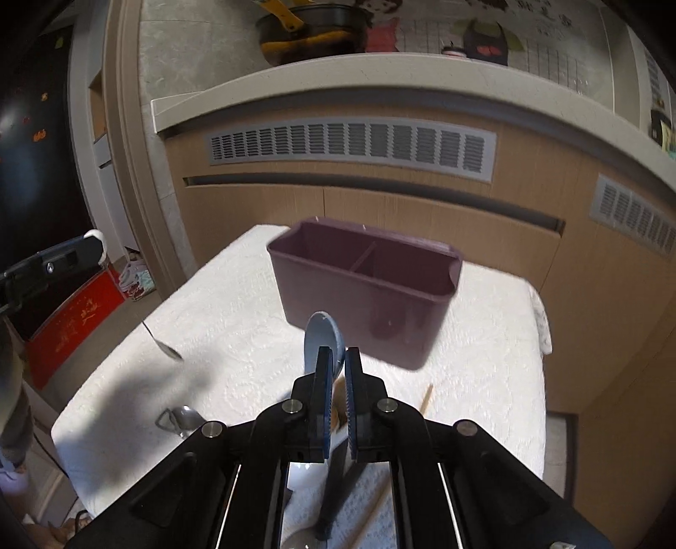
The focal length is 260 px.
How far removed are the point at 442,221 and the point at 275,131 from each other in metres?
0.349

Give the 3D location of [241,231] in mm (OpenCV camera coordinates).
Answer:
(-240, -140, 618)

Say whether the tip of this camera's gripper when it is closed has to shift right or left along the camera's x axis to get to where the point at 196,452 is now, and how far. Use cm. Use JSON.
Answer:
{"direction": "left", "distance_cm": 4.3}

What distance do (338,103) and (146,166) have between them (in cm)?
54.5

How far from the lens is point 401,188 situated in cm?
41.0

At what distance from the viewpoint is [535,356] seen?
25.1 cm

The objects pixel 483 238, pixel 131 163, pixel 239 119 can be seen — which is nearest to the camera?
pixel 483 238

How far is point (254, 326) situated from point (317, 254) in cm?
12.2

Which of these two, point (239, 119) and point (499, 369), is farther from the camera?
point (239, 119)

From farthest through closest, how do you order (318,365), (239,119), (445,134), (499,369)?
(239,119) → (445,134) → (499,369) → (318,365)

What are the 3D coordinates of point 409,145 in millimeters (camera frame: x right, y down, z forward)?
(114, -220, 351)

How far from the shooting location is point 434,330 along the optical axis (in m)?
0.221

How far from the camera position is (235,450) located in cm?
6.7

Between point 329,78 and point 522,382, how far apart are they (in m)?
0.493

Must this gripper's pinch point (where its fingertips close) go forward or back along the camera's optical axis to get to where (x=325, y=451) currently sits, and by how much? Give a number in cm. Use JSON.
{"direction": "back", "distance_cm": 5.9}

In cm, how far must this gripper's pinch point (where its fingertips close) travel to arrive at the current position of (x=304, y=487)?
14.1

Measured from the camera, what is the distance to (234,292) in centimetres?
37.4

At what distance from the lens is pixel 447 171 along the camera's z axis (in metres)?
0.349

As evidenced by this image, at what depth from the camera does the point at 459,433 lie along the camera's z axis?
0.065 metres

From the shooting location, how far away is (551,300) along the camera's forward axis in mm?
375

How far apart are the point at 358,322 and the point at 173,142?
2.292 feet

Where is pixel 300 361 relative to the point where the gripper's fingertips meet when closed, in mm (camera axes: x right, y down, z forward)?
(-40, 46, 146)

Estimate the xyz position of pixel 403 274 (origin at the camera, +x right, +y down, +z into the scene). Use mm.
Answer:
(74, -13, 281)

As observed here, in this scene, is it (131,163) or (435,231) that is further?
(131,163)

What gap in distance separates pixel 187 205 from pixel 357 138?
0.551 m

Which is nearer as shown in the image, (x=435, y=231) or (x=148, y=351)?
(x=148, y=351)

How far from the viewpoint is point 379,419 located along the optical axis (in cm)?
7.7
